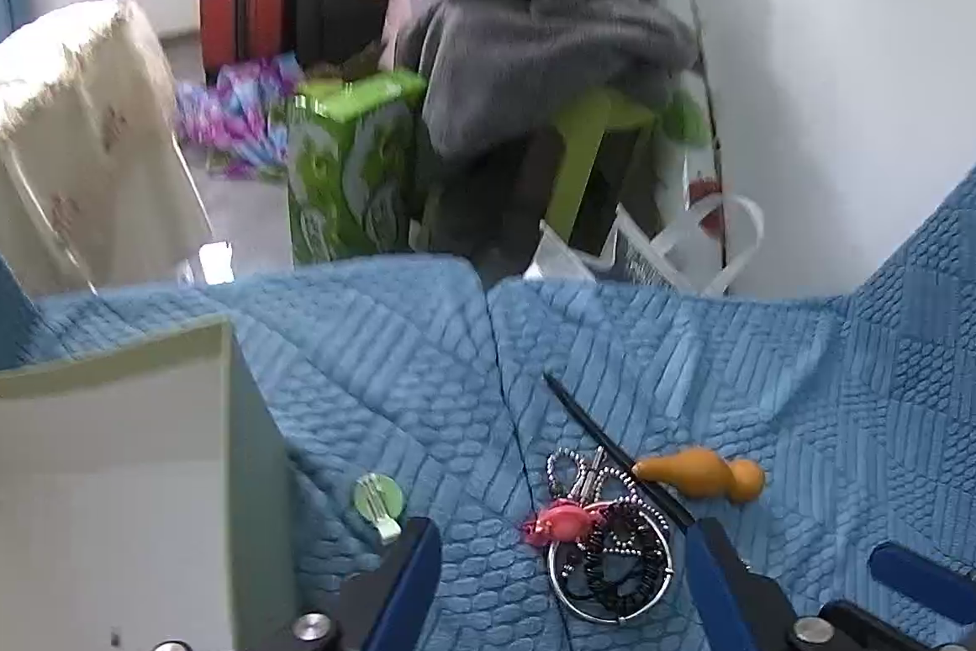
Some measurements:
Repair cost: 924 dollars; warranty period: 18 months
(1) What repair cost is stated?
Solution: The stated repair cost is 924 dollars.
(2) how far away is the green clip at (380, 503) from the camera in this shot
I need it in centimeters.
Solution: 23.3
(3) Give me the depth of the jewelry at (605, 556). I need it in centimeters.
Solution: 26.0
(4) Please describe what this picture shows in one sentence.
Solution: The picture shows a blue quilted surface holding a pale open box and several small accessories, with gripper fingers at the lower edge and assorted household items in the background.
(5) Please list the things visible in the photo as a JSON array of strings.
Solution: ["blue quilted cover", "pale green open box", "round green clip", "silver ring-shaped bangle", "beaded chain", "black coiled band", "pink-red item", "thin black stick", "orange-brown rounded object", "blue and black gripper fingers", "green package", "grey cloth", "green stool", "white bag", "colourful patterned fabric", "cream cloth cover"]
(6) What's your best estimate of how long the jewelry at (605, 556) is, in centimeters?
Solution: 10.0
